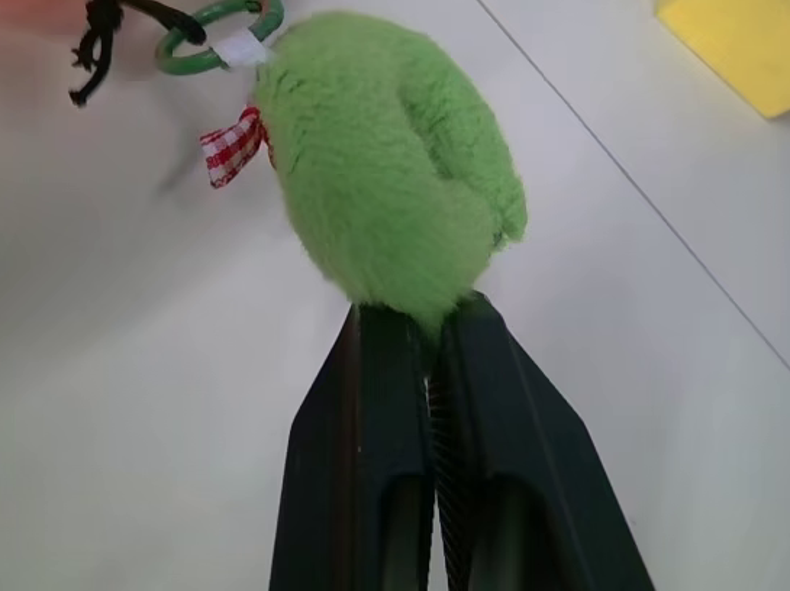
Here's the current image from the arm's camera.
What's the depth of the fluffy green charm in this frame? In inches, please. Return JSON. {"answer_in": 3.2}
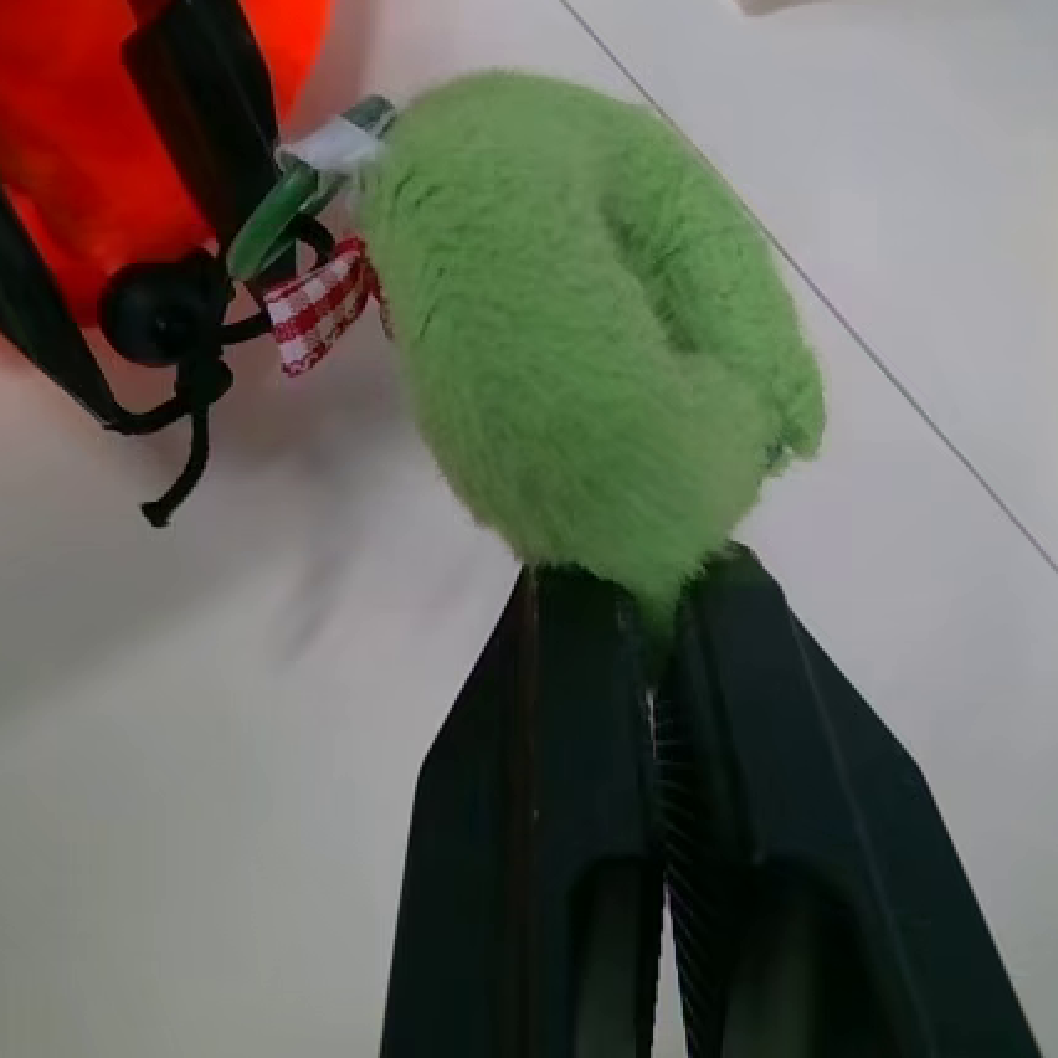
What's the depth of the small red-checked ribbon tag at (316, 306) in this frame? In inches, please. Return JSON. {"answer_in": 5.4}
